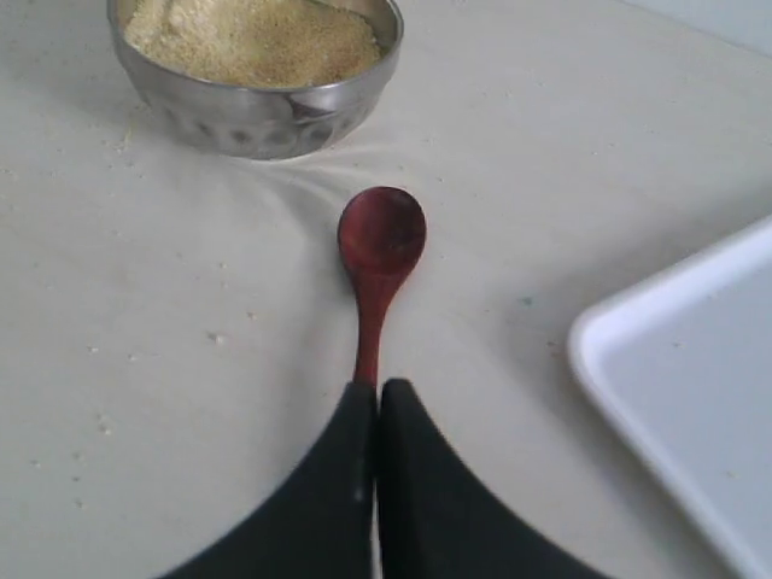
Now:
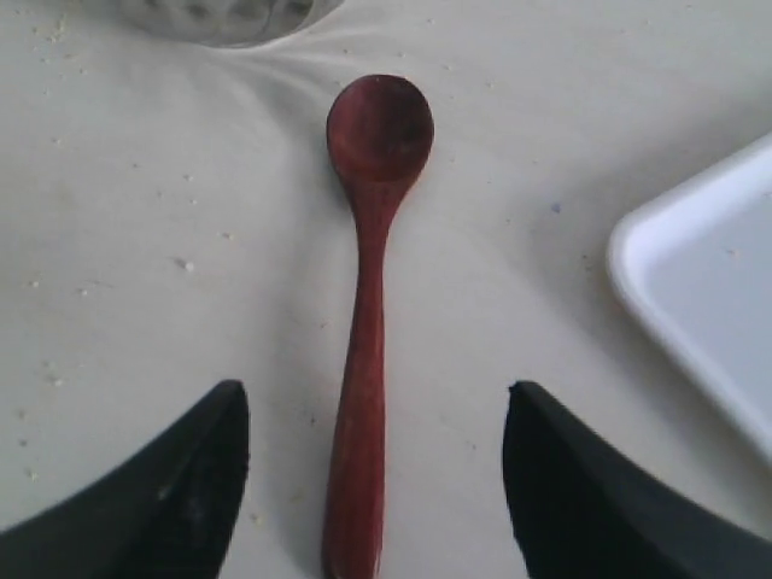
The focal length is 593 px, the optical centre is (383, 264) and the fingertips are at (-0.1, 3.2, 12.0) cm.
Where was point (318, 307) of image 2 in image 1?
[323, 378]
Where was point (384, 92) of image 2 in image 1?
[386, 202]
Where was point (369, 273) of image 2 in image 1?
[367, 350]
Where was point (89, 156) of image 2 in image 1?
[143, 246]
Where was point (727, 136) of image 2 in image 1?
[679, 245]
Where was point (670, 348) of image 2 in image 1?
[617, 424]
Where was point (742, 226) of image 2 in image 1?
[688, 322]
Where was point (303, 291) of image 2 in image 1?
[311, 363]
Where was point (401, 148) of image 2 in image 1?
[398, 248]
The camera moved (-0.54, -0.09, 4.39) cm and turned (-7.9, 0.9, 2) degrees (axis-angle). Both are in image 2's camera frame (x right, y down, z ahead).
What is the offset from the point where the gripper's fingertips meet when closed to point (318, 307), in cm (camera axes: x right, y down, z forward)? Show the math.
In image 1: (323, 378)
Lens distortion: small, but the parallax is too slight for a reliable depth
Depth ≈ 19.9 cm
Right of the camera = (x − centre x) × depth ÷ focal length = (318 − 383) × 19.9 ÷ 593 = -2.2 cm
Down from the camera = (y − centre y) × depth ÷ focal length = (307 − 264) × 19.9 ÷ 593 = 1.4 cm
From the fingertips = (right, down, depth) − fingertips = (-2.2, 1.4, 19.9) − (-0.1, 3.2, 12.0) = (-2.1, -1.8, 7.9) cm
Between the fingers? no
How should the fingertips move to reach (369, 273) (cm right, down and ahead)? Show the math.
In image 1: (367, 350)
Lens distortion: small
Corrected for the turn = (367, 350) rotated by (7.9, -0.9, -2) degrees = (359, 268)
Shift in x = 359 − 369 = -10 px
Pixels from centre = 359 − 383 = -24 px
Depth = (focal length × move right − pixels from centre × move ahead) ÷ shift = (593 × (-0.54) − (-24) × 4.39) ÷ (-10) = (-320.22 − (-105.36)) ÷ (-10) = -214.86 ÷ (-10) = 21.5 cm
Right of the camera = (x − centre x) × depth ÷ focal length = (369 − 383) × 21.5 ÷ 593 = -0.5 cm
Down from the camera = (y − centre y) × depth ÷ focal length = (273 − 264) × 21.5 ÷ 593 = 0.3 cm
From the fingertips = (right, down, depth) − fingertips = (-0.5, 0.3, 21.5) − (-0.1, 3.2, 12.0) = (-0.4, -2.9, 9.5) cm
Between the fingers? no
